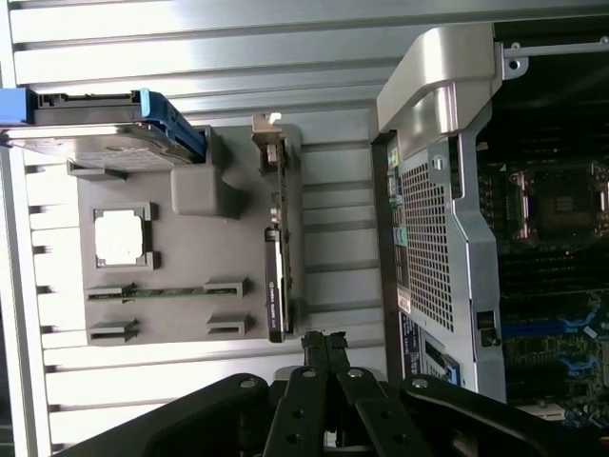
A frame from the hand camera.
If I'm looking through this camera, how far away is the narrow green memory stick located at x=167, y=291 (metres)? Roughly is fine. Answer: 0.35 meters.
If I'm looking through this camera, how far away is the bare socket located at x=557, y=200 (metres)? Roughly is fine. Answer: 0.35 meters.
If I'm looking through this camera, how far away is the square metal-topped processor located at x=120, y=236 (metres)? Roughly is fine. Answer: 0.35 meters.
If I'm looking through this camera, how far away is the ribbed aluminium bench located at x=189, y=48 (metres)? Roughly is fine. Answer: 0.37 meters.
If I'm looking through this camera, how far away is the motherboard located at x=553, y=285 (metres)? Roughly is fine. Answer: 0.35 meters.
